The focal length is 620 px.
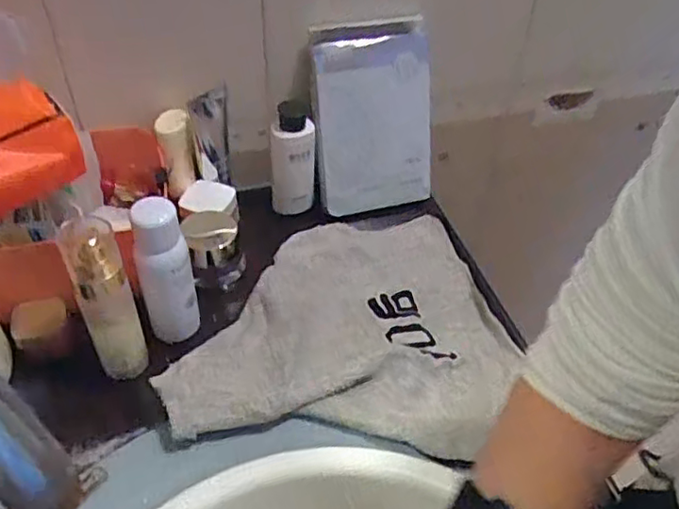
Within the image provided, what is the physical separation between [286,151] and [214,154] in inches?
4.65

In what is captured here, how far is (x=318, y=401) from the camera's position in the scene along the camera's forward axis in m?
0.495

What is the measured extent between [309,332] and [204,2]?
1.001 feet

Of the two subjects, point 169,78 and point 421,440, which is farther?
point 169,78

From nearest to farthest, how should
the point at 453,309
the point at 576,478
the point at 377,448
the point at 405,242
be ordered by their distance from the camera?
1. the point at 576,478
2. the point at 377,448
3. the point at 453,309
4. the point at 405,242

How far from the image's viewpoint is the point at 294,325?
1.812ft

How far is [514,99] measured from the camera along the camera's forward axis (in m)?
0.764

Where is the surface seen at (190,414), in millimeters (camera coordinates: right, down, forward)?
(-114, 122, 472)

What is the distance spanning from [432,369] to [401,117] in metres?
0.290

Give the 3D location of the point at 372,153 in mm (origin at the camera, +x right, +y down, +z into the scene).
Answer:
(36, -112, 681)

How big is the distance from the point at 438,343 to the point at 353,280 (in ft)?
0.350

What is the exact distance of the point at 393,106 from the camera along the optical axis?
2.189 feet

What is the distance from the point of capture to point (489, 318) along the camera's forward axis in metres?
0.588

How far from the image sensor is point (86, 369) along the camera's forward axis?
0.567m

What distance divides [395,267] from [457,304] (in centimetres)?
7.6

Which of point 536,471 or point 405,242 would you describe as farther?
point 405,242

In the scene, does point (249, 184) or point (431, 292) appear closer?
point (431, 292)

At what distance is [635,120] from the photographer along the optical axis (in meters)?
0.846

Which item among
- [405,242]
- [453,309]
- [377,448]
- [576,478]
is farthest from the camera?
[405,242]

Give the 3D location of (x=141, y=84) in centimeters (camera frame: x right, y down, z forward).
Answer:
(-20.6, -17.7, 64.3)

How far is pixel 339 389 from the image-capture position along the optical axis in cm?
49.9

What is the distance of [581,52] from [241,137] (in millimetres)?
423

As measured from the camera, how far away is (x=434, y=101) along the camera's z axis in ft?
2.291
